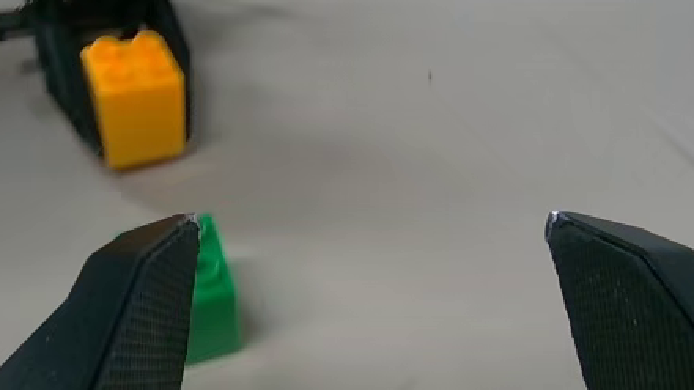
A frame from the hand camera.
1. Before I do anything, I need to know how wide the yellow cube at x=136, y=76 is. Measure in mm.
About 33 millimetres.
2. Report the longest visible dimension of the yellow cube at x=136, y=76. Measure in mm.
That's around 47 millimetres.
3. Would you say the green cube at x=216, y=335 or the yellow cube at x=136, y=76 is farther from the camera?
The more distant is the yellow cube.
4. Judging from the image, how far is the green cube at x=216, y=335 from the yellow cube at x=136, y=76 in mm?
Somewhere around 100 millimetres.
